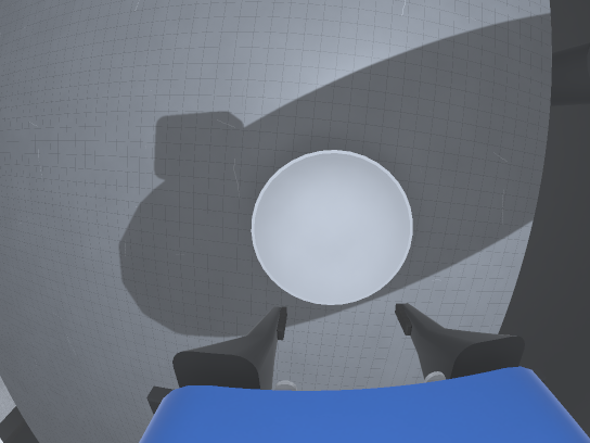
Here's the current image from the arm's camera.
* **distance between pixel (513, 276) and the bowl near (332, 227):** 10 inches
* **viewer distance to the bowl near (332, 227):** 13 inches
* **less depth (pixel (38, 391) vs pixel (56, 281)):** Pixel (56, 281)
